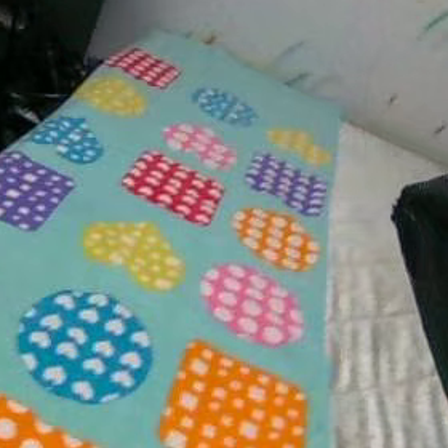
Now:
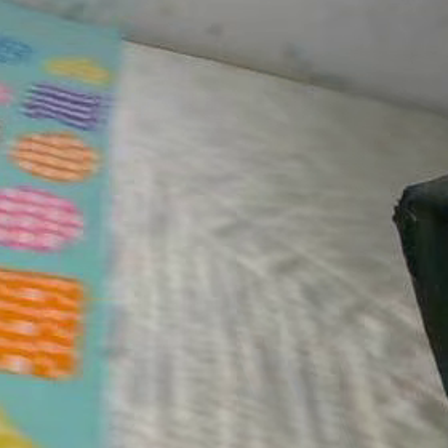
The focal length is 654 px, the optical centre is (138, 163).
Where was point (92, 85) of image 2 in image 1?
[312, 165]
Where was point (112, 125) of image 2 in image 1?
[332, 215]
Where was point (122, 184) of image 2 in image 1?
[341, 286]
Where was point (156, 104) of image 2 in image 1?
[373, 200]
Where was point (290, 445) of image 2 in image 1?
out of view
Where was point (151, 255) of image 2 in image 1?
[371, 377]
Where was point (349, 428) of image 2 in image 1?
out of view
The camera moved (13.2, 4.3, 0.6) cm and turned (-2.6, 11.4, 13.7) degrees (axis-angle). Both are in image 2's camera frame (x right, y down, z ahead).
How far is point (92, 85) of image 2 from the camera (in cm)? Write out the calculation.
Match in image 1: (312, 165)
Lens distortion: small
Without the rotation = (312, 165) rotated by (2.6, -11.4, -13.7) degrees = (172, 111)
Disparity in x = 172 - 92 = 80 px
Pixels from centre = 172 - 138 = 34 px
Depth = (focal length * move right - pixels from centre * move ahead) / disparity = (654 * 13.2 - 34 * 0.6) / 80 = (8632.8 - 20.4) / 80 = 8612.4 / 80 = 107.7 cm
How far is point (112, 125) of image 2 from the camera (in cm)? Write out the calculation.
Match in image 1: (332, 215)
Lens distortion: small
Without the rotation = (332, 215) rotated by (2.6, -11.4, -13.7) degrees = (201, 154)
Disparity in x = 201 - 112 = 89 px
Pixels from centre = 201 - 138 = 63 px
Depth = (focal length * move right - pixels from centre * move ahead) / disparity = (654 * 13.2 - 63 * 0.6) / 89 = (8632.8 - 37.8) / 89 = 8595 / 89 = 96.6 cm
